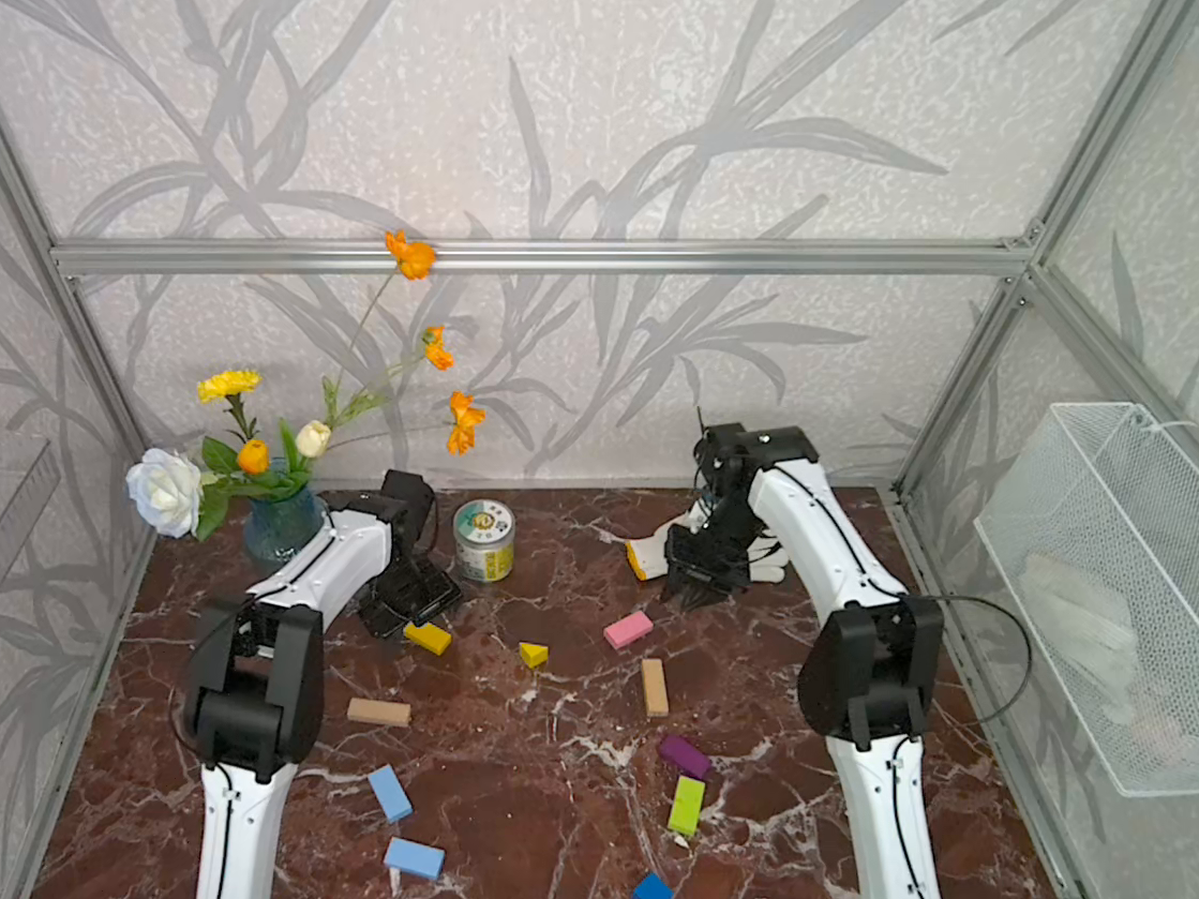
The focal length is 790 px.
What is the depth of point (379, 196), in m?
0.930
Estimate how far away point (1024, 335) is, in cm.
101.6
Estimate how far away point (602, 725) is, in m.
0.978
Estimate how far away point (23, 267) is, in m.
0.937
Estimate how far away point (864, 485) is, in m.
1.246
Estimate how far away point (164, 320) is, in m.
1.048
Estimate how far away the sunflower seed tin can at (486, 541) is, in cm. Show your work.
Edges: (486, 497), (486, 585)
Physical size ≈ 12.3 cm
Size in the image = 585 - 497 = 88 px
Distance from the camera = focal length · physical size / size in the image = 790 · 12.3 / 88 = 110.4 cm
